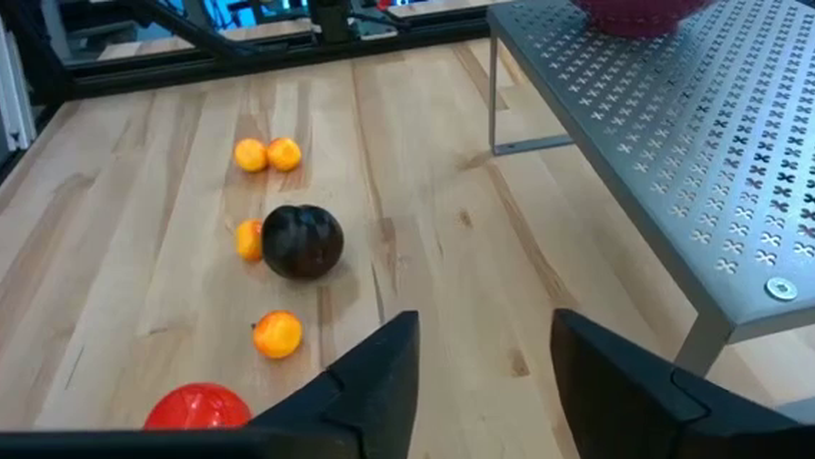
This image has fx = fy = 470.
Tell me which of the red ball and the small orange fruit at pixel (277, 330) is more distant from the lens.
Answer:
The small orange fruit
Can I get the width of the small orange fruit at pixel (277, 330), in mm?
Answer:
About 30 mm
